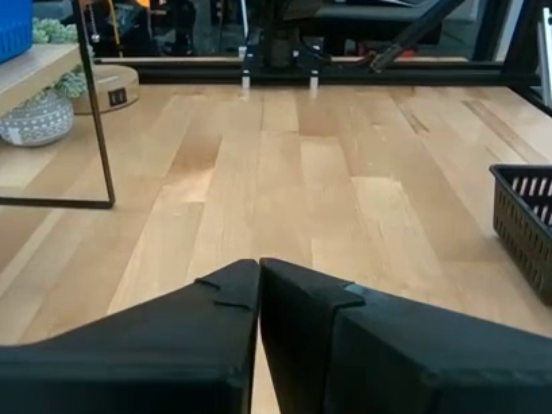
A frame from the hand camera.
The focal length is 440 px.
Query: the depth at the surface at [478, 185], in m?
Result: 0.508 m.
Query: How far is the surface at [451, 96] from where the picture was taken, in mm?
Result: 794 mm.
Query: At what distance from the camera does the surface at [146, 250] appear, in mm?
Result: 382 mm.
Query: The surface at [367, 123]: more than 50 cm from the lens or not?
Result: Yes.
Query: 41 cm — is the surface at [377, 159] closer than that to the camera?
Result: No.
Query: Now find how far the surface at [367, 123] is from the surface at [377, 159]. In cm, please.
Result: 12.9 cm.
